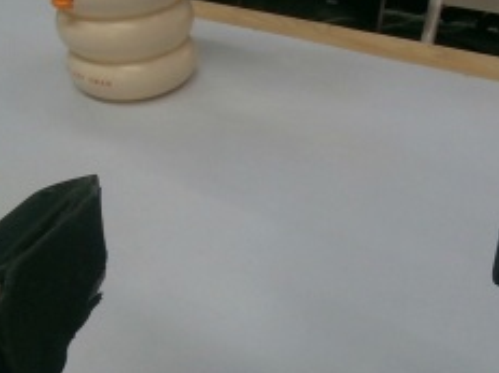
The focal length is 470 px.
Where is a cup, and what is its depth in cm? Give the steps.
Location: (119, 20)
Opposite edges: (57, 25), (192, 12)
Size in the image = sqrt((192 - 57)^2 + (25 - 12)^2) = 136 px
Real size ≈ 9.6 cm
Distance = focal length * real size / size in the image = 470 * 9.6 / 136 = 33.2 cm
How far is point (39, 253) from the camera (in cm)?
6.8
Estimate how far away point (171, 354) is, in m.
0.195
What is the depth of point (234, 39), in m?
0.445
